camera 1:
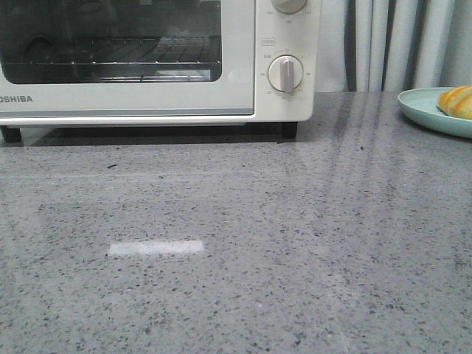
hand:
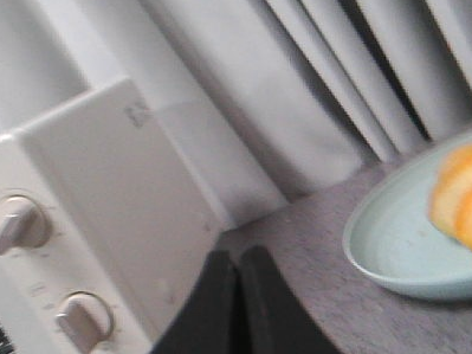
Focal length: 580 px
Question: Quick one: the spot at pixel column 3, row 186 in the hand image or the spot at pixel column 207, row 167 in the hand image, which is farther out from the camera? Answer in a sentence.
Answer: Out of the spot at pixel column 207, row 167 in the hand image and the spot at pixel column 3, row 186 in the hand image, the one further from the camera is the spot at pixel column 207, row 167 in the hand image.

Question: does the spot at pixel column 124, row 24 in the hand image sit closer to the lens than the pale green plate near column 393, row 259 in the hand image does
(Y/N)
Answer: N.

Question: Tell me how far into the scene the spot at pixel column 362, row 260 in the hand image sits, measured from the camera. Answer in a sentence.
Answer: From the lens, the spot at pixel column 362, row 260 in the hand image is about 0.405 metres away.

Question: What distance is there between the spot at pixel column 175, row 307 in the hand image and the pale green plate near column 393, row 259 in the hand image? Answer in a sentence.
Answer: The spot at pixel column 175, row 307 in the hand image and the pale green plate near column 393, row 259 in the hand image are 0.159 metres apart.

